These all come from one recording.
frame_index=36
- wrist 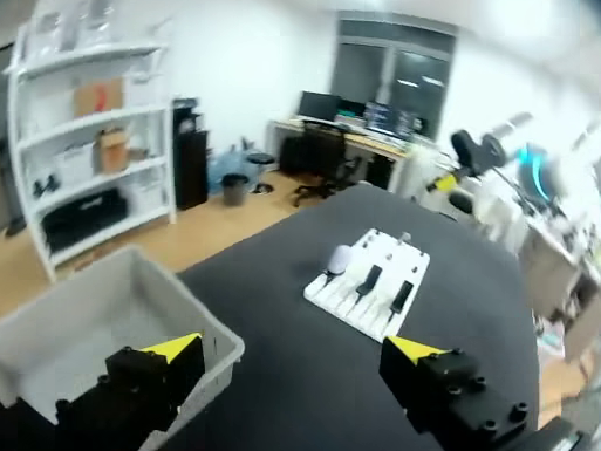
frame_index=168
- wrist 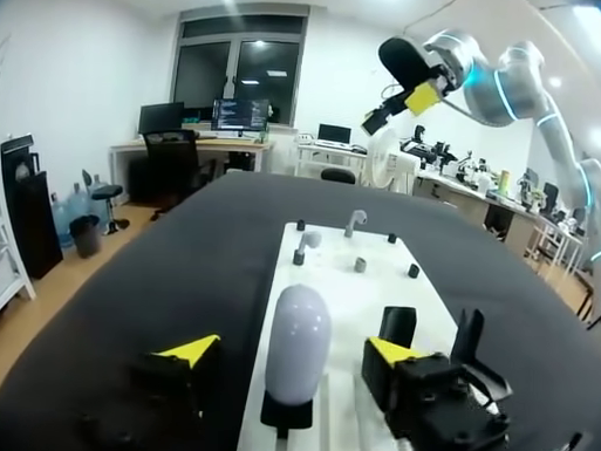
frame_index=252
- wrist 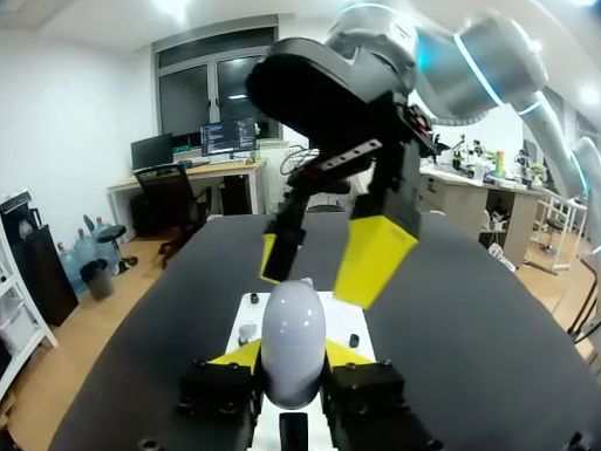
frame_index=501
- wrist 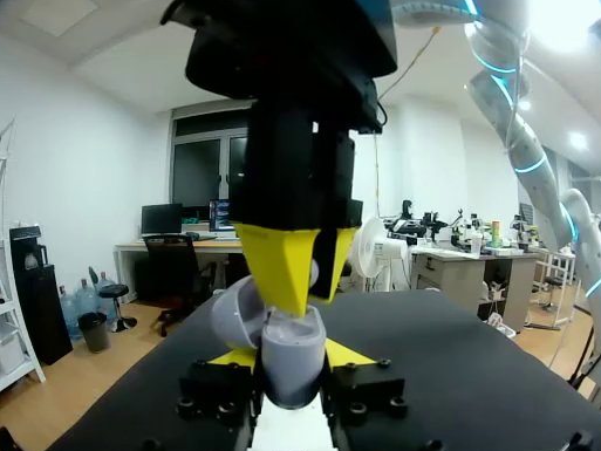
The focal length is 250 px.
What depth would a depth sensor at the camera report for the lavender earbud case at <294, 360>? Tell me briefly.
Its depth is about 81mm.
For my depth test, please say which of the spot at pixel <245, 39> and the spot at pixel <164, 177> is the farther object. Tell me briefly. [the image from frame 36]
My answer is the spot at pixel <245, 39>.
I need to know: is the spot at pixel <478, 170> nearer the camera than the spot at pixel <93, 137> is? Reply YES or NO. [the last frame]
NO.
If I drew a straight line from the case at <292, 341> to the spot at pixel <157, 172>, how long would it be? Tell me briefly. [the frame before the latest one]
Roughly 1944mm.
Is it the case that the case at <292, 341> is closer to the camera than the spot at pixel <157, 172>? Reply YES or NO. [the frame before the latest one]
YES.
